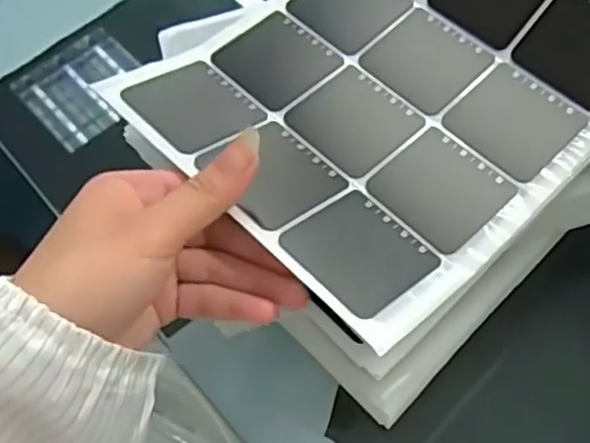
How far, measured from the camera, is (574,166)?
296 mm

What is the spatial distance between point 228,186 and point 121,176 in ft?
0.18

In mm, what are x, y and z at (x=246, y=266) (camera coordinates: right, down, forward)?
(-20, 21, 303)

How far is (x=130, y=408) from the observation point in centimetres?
28.3

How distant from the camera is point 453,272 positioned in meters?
0.28

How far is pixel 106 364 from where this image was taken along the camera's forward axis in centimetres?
26.4

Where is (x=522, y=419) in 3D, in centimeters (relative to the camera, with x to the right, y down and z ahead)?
(20.4, 17.8, 55.8)

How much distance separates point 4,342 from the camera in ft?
0.80

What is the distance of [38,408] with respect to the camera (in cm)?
25.2

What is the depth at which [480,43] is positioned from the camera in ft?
1.12

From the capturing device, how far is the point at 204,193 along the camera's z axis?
0.28 metres

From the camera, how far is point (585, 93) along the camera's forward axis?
0.31 meters

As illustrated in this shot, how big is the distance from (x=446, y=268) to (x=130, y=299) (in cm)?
12.9

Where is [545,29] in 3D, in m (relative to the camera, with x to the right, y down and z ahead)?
(0.129, -0.098, 0.329)

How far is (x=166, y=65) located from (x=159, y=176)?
79 millimetres
